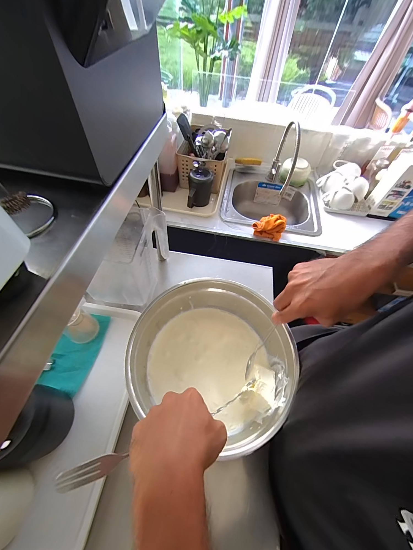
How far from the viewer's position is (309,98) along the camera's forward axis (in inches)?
71.86

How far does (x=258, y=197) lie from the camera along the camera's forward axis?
3.240ft

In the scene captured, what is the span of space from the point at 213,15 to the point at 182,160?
1732mm

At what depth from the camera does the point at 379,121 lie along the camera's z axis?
1.864 m

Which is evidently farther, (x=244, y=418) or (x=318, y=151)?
(x=318, y=151)

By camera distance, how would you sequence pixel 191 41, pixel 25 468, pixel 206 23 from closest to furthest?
1. pixel 25 468
2. pixel 206 23
3. pixel 191 41

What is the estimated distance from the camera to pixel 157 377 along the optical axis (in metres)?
0.405

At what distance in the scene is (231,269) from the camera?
2.065ft

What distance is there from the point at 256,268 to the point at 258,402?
14.27 inches

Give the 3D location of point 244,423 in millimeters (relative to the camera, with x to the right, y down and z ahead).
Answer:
(63, 248, 369)

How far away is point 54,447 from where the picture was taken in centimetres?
38.4

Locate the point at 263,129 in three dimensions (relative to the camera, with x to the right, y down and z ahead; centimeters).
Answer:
(23.1, -58.8, 89.3)

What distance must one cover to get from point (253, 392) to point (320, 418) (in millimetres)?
134

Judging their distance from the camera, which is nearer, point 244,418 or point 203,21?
point 244,418

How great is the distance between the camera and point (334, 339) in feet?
1.062

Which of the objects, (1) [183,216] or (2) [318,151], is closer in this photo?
(1) [183,216]

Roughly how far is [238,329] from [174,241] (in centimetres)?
43.5

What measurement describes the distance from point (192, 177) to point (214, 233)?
0.201 m

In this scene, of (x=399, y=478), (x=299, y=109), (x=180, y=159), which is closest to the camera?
(x=399, y=478)

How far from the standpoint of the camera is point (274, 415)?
333 millimetres

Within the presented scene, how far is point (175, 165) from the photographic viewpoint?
0.780 metres

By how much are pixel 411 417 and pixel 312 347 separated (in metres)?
0.184

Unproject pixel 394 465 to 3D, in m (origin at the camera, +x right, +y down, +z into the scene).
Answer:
(0.149, 0.151, 0.175)
